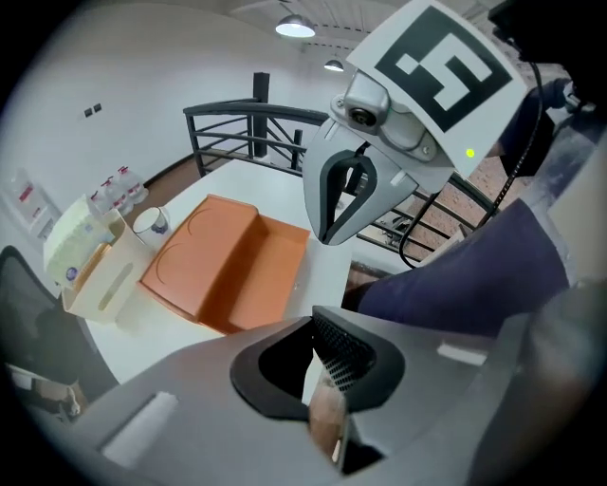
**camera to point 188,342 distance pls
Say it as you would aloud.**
nineteen centimetres

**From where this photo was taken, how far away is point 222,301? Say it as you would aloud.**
twenty-four centimetres

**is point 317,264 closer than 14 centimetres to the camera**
no

